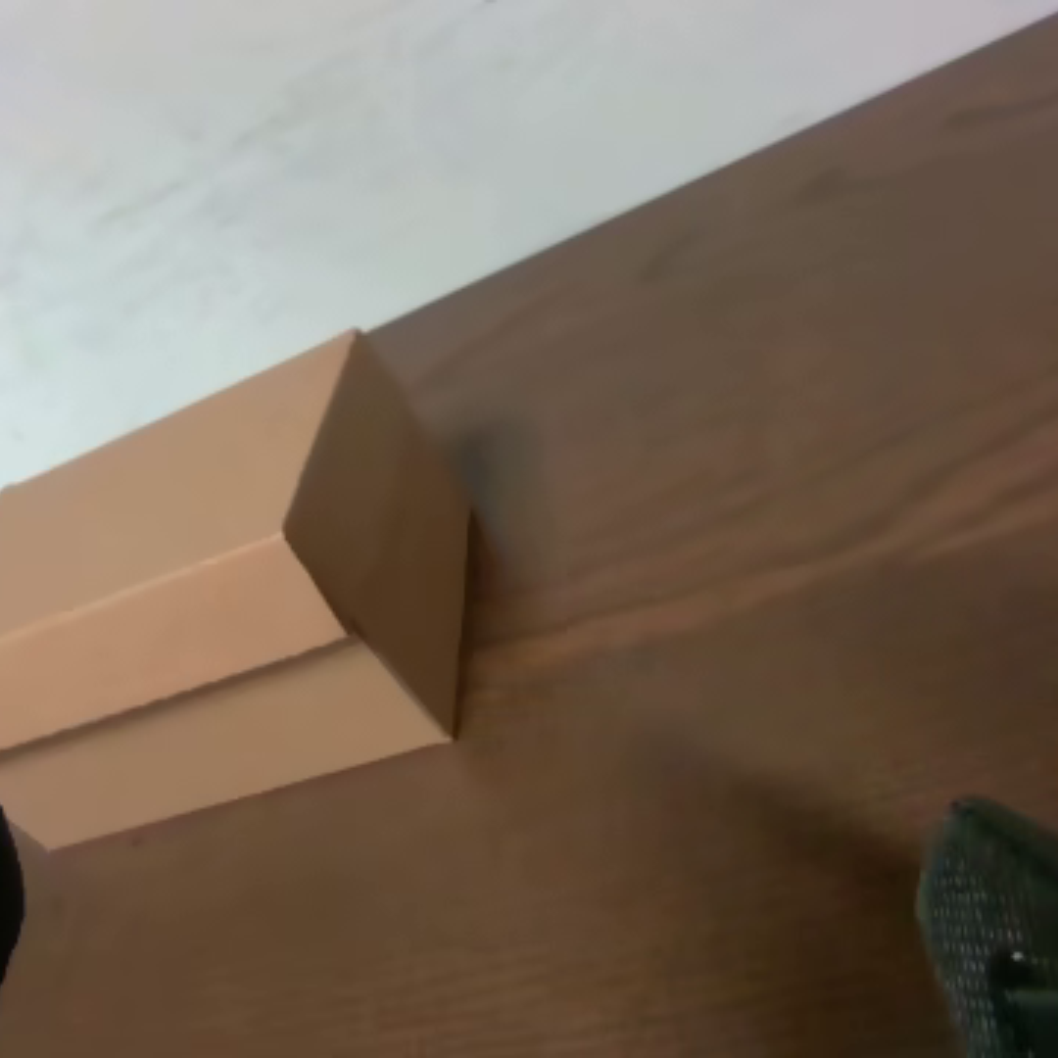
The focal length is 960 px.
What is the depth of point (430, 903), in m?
0.28
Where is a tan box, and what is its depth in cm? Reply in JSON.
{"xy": [168, 648], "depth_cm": 29.5}
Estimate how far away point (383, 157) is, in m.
0.57
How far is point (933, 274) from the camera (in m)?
0.39
